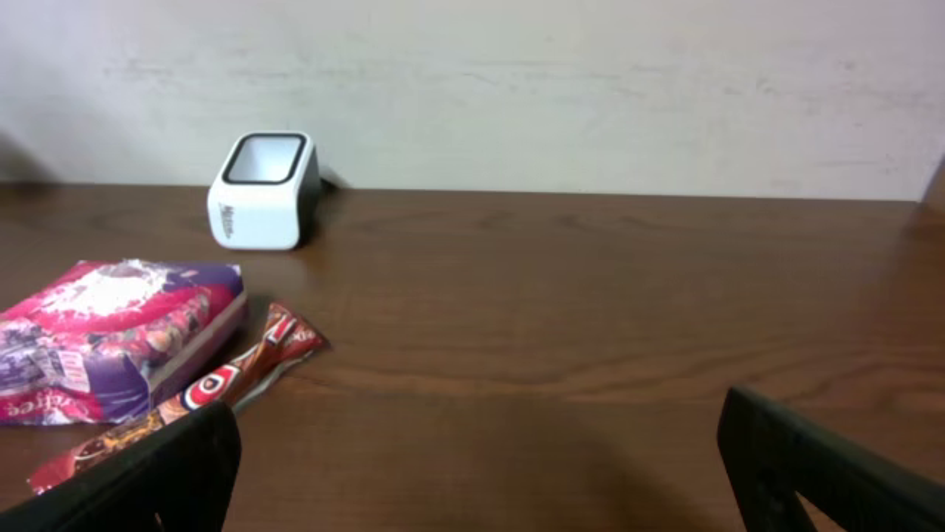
To open up space between the gripper and the purple-red packet at (110, 339), which way should the gripper move sideways? Answer: right
Holding the red snack packet at (238, 382) in place, would the gripper need a rightward shift to come in line with it? Yes or no? Answer: no
Does pushing the gripper 7.3 cm ahead make its fingertips undershoot the red snack packet at (238, 382)? Yes or no? Answer: yes
